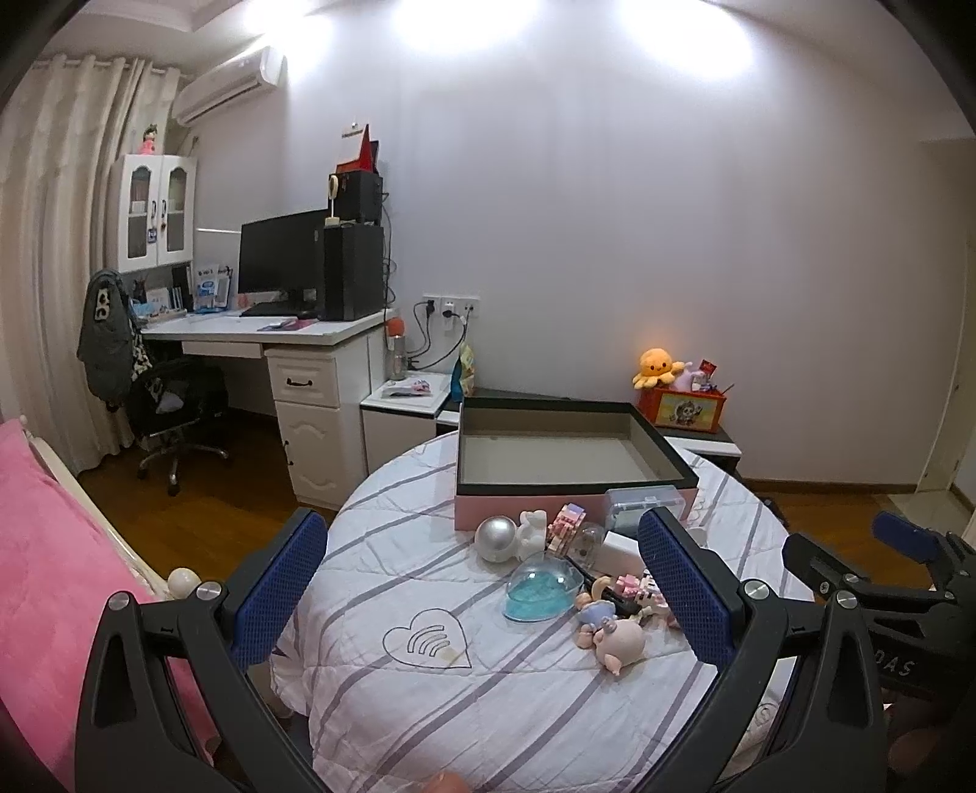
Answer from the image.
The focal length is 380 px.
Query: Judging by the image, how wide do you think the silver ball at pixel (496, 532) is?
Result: My estimate is 38 millimeters.
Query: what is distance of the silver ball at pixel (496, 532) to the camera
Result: 334 millimeters from the camera.
